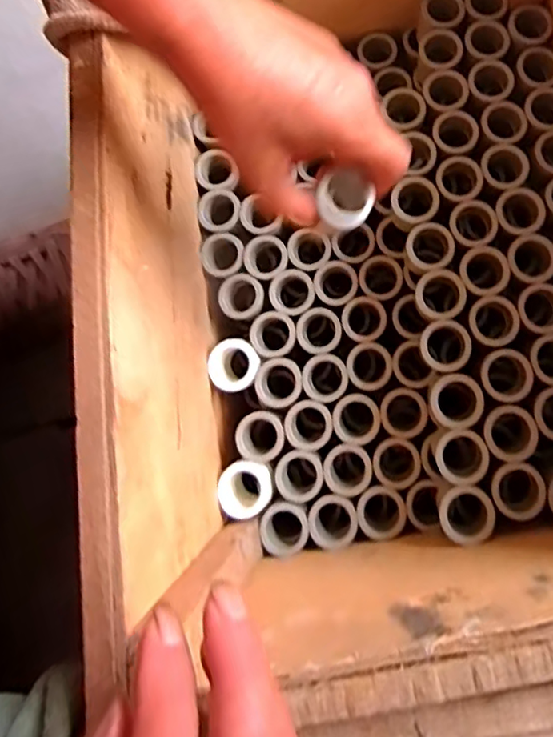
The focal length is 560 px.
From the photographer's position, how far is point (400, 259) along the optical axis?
38.1cm

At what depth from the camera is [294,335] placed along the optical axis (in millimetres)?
399

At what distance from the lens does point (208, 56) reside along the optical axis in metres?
0.20

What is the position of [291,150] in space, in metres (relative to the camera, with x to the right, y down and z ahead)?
(0.008, -0.105, 0.238)

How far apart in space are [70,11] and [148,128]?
7.5cm

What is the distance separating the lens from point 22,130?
57.0 cm

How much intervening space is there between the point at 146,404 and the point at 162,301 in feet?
0.20

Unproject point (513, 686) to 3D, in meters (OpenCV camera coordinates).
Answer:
(0.096, 0.113, 0.245)

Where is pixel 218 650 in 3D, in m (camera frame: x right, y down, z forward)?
(-0.013, 0.078, 0.207)

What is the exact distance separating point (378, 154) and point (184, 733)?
219 mm

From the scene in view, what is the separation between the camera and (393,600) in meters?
0.30

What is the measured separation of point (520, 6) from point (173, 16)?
272mm

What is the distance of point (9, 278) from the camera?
490 mm

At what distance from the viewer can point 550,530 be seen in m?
0.34

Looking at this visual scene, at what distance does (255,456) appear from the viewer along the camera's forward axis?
0.41 metres

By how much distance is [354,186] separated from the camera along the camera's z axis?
0.28 meters
